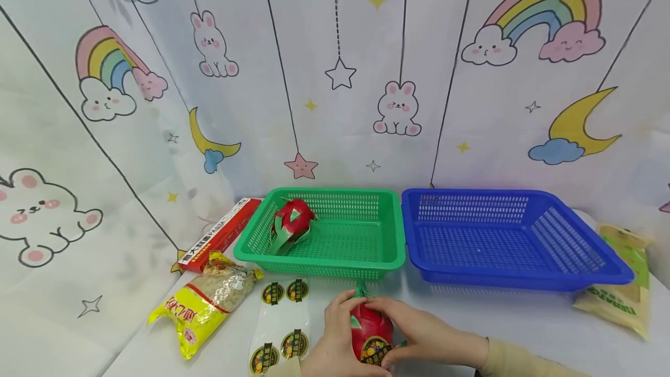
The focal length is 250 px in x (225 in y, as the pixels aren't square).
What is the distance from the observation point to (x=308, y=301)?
1.643 ft

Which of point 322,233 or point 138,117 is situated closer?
point 138,117

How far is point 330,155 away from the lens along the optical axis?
0.694 meters

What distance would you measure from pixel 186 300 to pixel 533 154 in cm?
83.9

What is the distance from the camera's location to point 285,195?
0.678 metres

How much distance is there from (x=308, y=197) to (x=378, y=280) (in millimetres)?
298

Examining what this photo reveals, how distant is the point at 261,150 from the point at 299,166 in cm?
11.8

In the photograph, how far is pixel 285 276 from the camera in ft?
1.807

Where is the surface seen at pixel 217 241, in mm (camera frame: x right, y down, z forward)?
(-293, 150, 627)

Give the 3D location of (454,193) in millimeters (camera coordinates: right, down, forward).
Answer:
(308, 15, 622)

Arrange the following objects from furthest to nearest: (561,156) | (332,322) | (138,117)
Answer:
1. (561,156)
2. (138,117)
3. (332,322)

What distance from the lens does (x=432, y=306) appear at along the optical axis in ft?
1.567

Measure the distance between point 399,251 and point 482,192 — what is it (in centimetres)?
30.3

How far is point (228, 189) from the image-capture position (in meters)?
0.813

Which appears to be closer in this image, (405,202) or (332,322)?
(332,322)

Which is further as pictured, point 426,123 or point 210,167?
point 210,167

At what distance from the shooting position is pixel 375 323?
37.3cm

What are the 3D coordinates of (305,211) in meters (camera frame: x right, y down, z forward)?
(-0.069, 0.066, 0.622)

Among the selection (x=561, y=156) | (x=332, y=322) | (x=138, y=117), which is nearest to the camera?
(x=332, y=322)

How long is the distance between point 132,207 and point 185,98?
335 mm

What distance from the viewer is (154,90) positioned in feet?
1.763

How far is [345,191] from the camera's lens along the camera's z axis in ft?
2.155

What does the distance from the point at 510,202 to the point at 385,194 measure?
306mm
